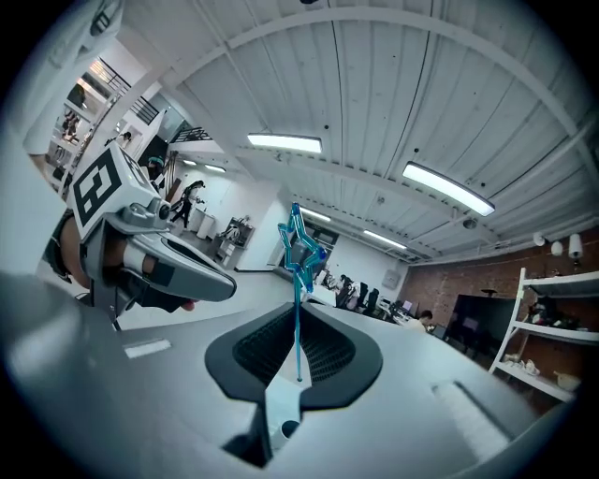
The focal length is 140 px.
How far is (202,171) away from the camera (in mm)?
4968

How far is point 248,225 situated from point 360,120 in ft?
11.287

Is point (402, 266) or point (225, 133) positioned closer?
point (225, 133)

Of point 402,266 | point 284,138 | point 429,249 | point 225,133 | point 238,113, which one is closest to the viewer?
point 284,138

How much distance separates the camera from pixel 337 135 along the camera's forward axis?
1.646 meters

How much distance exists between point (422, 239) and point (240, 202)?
525.7 cm

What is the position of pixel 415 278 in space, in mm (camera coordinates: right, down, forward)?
(3712, 1405, 3708)

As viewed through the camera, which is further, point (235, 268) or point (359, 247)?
point (359, 247)

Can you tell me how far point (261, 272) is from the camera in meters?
4.771

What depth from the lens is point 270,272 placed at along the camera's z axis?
5276mm

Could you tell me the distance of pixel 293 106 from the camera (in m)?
1.450

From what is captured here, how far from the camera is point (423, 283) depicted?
10.416 feet

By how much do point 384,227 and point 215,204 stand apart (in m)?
5.327

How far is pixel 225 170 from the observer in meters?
4.182

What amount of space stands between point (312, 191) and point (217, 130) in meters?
2.744

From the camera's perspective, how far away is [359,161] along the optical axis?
1910 mm

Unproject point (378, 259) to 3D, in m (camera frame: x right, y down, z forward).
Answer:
(2.868, 0.905, 4.726)
